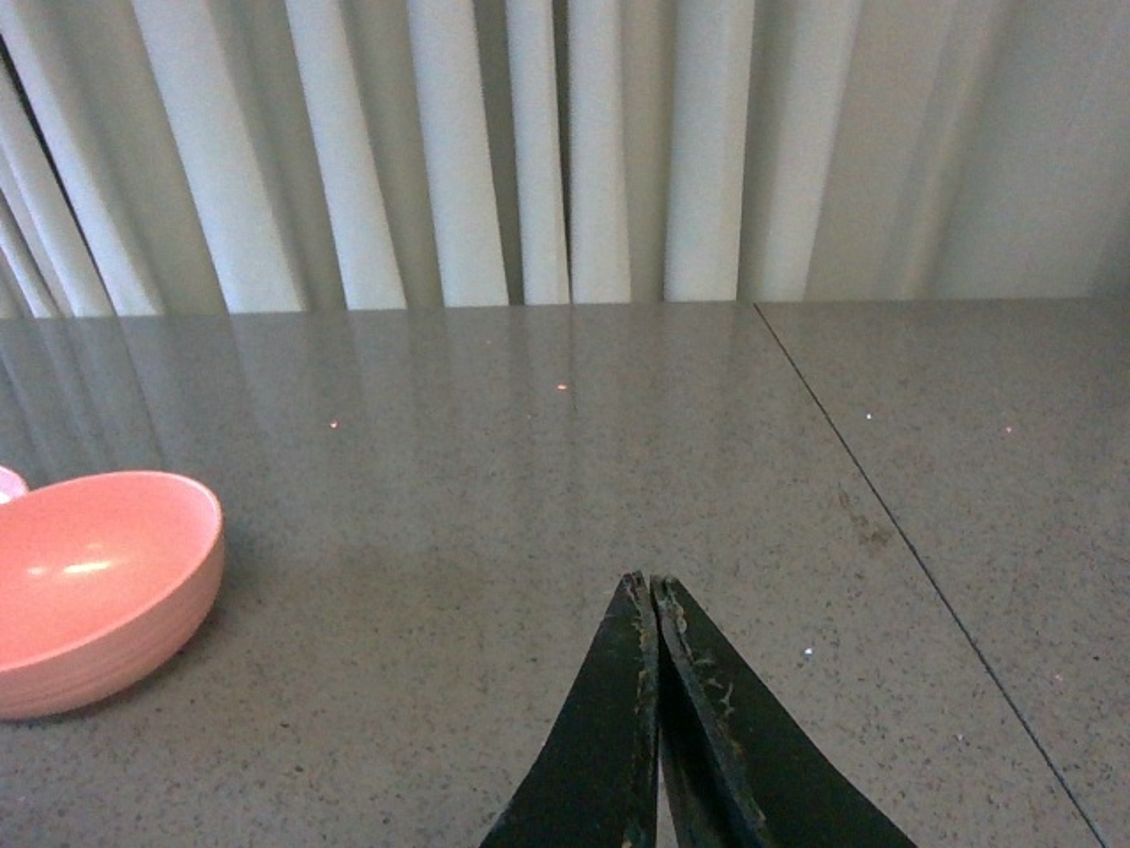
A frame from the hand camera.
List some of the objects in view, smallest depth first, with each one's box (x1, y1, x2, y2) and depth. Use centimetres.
- pink bowl: [0, 472, 224, 719], 36.3 cm
- pink bowl: [0, 466, 28, 504], 41.5 cm
- white curtain: [0, 0, 1130, 316], 68.6 cm

